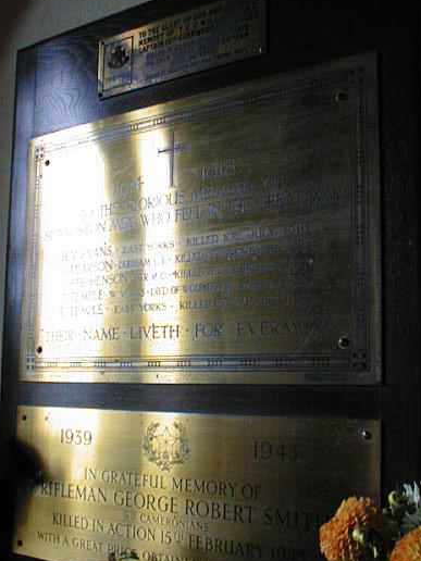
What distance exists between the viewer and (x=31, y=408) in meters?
1.83

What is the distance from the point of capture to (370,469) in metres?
1.30

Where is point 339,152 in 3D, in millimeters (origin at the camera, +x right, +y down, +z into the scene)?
(247, -244, 1418)

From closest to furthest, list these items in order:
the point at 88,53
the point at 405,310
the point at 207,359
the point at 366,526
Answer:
1. the point at 366,526
2. the point at 405,310
3. the point at 207,359
4. the point at 88,53

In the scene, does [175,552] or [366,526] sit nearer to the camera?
[366,526]

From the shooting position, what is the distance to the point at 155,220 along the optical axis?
65.6 inches

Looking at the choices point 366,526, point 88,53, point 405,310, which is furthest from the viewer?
point 88,53

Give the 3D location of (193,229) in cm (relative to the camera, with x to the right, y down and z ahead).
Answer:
(-4, -11, 160)

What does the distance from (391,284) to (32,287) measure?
952 millimetres

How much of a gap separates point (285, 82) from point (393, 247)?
0.43 m

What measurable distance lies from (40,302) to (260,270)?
641 mm

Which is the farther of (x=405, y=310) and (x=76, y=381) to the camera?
(x=76, y=381)

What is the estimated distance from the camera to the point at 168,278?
1625 mm

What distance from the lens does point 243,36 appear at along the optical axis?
1.58 m

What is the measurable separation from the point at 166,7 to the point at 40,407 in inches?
39.3

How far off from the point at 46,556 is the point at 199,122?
107 cm

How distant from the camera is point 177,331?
1588 mm

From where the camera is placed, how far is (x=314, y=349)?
4.59ft

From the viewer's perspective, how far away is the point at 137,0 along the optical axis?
6.04 feet

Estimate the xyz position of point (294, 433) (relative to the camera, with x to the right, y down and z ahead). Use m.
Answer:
(0.16, 0.29, 1.40)

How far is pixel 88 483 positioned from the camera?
1689 millimetres

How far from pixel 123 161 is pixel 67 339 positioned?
45cm
